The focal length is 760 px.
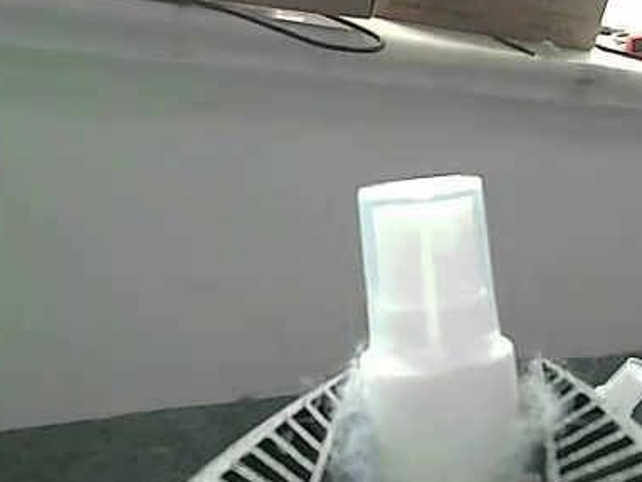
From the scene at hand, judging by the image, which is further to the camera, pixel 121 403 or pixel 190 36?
pixel 121 403

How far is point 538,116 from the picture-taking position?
1.733ft

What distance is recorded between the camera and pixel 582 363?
2.197ft

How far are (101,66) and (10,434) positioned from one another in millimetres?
240

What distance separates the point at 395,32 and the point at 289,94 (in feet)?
0.237

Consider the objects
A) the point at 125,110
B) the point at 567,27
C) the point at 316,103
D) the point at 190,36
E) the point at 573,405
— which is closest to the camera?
the point at 573,405

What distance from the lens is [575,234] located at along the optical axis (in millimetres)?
591

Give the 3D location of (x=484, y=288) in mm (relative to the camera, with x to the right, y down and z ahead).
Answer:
(25, 7, 114)

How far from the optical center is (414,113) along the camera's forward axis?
49.2cm

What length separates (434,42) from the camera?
45.6 cm

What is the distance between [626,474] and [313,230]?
40.9 cm

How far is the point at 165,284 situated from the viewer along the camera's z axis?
1.561 ft

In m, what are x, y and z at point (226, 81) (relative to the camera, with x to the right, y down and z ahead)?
(-0.053, -0.090, 0.442)

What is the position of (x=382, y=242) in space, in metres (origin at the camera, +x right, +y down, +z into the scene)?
(0.009, 0.000, 0.114)

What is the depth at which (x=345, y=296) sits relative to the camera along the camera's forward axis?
0.530m

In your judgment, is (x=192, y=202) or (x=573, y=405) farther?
(x=192, y=202)

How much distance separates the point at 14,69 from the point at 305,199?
17.5 centimetres

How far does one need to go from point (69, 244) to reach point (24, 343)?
0.065 m

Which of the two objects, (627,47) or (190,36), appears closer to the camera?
(190,36)

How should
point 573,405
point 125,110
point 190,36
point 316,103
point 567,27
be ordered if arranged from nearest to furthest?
point 573,405, point 190,36, point 125,110, point 316,103, point 567,27

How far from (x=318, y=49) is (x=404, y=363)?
32.8cm

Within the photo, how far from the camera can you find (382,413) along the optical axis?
0.112 meters

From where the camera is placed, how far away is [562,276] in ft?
1.987
